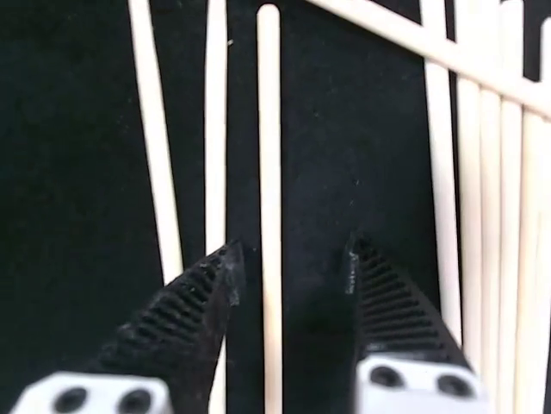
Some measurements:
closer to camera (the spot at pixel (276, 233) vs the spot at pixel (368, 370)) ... spot at pixel (368, 370)
